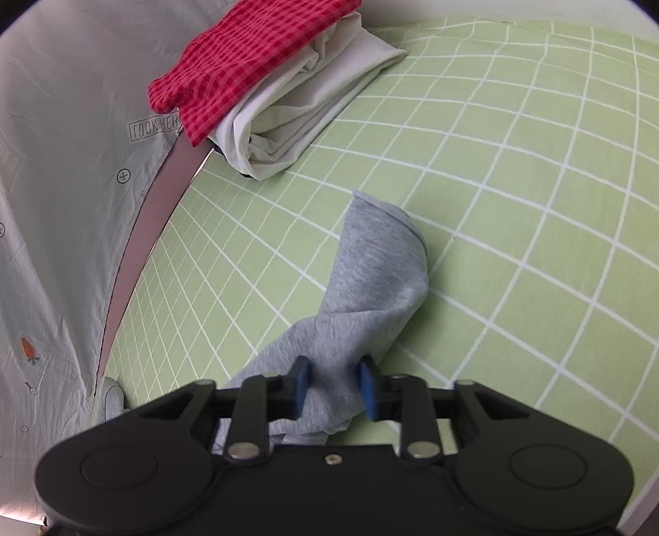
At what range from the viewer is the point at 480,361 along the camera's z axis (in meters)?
0.14

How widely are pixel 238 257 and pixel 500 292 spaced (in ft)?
0.82

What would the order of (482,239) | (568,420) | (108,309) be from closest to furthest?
(568,420)
(482,239)
(108,309)

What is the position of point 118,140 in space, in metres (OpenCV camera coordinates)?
(-0.393, -0.264, 0.405)

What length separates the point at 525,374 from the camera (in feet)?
0.41

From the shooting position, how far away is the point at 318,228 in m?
0.25

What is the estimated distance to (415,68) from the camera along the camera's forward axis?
0.25 m

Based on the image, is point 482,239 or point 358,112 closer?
point 482,239

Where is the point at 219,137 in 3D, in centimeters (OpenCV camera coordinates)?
(-12.8, -16.3, 29.0)

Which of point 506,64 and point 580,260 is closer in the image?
point 580,260

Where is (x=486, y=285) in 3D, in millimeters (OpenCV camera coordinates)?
(82, -1, 154)

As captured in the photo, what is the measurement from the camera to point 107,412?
1.180 ft

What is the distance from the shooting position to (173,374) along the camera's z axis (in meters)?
0.32

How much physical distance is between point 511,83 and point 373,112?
136 millimetres

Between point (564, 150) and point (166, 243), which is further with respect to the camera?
point (166, 243)

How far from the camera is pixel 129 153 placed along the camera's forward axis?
43.3cm

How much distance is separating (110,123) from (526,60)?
0.61 meters

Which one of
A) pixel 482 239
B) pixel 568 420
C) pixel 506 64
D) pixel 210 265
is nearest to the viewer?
pixel 568 420

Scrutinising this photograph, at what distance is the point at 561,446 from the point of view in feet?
0.15

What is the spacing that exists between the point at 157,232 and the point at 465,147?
21.39 inches

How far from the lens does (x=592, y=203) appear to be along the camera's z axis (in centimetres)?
12.5

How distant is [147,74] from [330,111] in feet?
1.27

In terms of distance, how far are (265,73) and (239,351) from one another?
269 mm
